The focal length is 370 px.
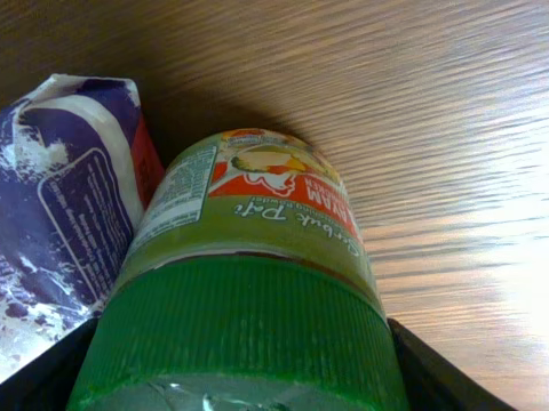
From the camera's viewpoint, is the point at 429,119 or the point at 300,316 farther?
the point at 429,119

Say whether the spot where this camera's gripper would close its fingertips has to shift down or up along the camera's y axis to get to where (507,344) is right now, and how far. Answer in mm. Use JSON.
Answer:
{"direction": "down", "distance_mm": 25}

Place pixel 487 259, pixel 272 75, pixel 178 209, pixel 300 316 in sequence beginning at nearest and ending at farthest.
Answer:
1. pixel 300 316
2. pixel 178 209
3. pixel 272 75
4. pixel 487 259

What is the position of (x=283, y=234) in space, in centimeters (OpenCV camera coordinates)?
(0.1, 0.6, 7.4)

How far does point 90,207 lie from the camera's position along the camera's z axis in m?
0.08

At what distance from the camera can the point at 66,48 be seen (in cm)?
11.1

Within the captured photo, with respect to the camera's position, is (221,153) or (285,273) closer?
(285,273)

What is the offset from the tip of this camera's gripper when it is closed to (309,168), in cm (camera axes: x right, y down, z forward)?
(1.9, -4.4, 0.6)

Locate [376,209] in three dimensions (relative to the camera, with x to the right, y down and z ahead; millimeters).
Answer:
(36, 1, 136)

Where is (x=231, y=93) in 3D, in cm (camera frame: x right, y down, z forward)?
(-1.4, -3.5, 11.6)

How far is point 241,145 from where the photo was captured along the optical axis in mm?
102

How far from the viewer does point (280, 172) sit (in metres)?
0.09

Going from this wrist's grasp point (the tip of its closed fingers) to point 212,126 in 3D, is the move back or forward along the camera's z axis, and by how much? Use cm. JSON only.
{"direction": "forward", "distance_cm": 2.8}

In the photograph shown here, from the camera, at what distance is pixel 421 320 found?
6.54 inches

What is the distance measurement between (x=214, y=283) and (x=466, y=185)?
0.324ft

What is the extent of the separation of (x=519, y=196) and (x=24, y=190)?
0.14m

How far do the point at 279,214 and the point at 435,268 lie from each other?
0.10 metres

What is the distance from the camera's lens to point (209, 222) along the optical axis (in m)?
0.08

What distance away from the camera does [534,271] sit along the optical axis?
14.6cm

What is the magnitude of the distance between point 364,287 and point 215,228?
32mm

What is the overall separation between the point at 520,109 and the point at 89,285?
0.417 ft

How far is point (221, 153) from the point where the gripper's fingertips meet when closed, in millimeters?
49

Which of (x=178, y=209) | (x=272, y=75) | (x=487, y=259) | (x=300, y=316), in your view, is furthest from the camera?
(x=487, y=259)

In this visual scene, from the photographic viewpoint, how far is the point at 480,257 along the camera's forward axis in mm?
144

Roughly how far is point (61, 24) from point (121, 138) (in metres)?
0.05

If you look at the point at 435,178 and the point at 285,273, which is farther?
the point at 435,178

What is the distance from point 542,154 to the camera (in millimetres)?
120
